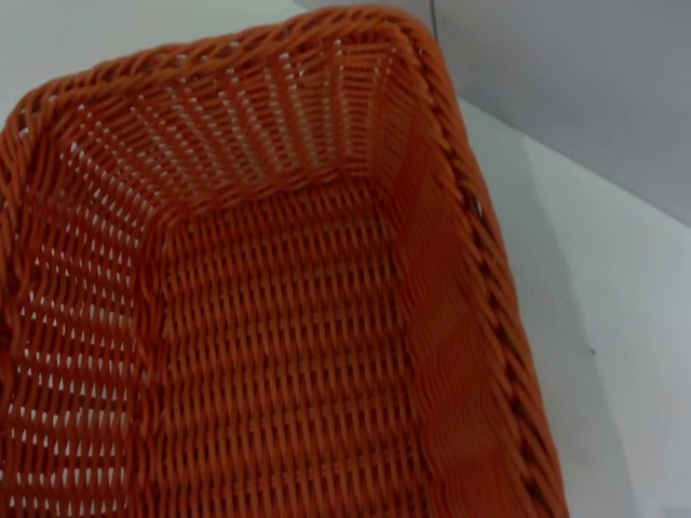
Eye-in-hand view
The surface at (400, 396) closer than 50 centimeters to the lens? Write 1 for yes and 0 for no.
1
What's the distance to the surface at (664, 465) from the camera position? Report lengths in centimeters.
I'd say 26.6 centimeters.
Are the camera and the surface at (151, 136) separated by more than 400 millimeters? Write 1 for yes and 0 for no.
0
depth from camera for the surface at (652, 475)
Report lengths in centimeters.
It's 26.5 centimeters away.
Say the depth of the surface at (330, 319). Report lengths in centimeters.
31.9 centimeters from the camera.
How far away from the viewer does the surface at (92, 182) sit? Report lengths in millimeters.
319 millimeters.
